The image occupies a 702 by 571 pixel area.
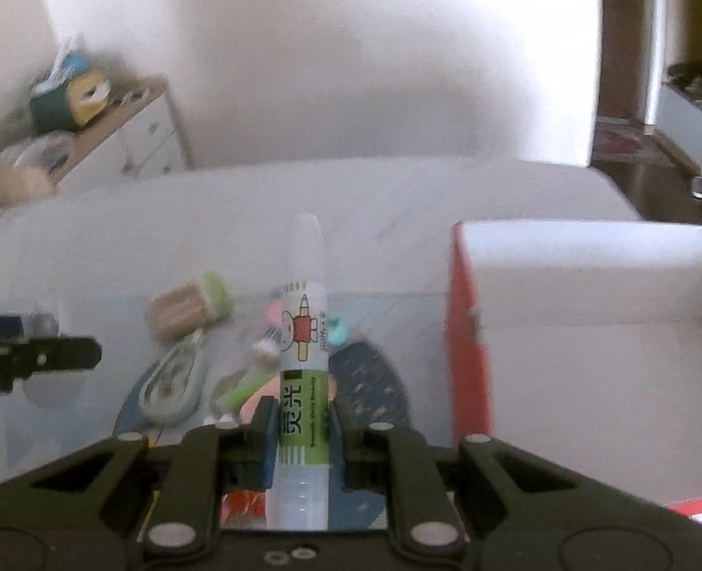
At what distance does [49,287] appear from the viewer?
18.92 inches

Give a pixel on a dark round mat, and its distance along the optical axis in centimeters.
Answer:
[368, 379], 34.3 centimeters

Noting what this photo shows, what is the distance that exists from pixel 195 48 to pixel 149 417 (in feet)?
3.602

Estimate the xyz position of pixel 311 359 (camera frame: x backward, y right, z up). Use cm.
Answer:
(-13.3, -1.2, -2.2)

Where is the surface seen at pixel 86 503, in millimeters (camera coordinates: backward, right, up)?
(-56, -42, -35)

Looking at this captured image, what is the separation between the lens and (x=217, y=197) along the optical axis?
592 mm

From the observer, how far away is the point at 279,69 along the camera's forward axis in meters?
1.106

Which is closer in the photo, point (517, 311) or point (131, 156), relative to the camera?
point (517, 311)

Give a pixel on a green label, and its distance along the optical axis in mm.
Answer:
(304, 413), 126 mm

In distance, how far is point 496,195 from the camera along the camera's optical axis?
52.4cm

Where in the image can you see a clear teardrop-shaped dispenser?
(171, 379)

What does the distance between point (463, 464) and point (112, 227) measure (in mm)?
619

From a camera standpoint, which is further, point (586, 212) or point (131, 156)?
point (131, 156)

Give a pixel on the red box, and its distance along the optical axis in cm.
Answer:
(607, 326), 35.3 cm

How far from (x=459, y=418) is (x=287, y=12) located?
43.09 inches

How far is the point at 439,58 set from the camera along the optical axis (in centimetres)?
105.9

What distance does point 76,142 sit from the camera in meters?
0.855

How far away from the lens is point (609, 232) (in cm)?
30.0

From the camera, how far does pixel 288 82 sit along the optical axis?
113.0 cm

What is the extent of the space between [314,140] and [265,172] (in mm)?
668

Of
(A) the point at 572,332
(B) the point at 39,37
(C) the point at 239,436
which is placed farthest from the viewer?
(B) the point at 39,37
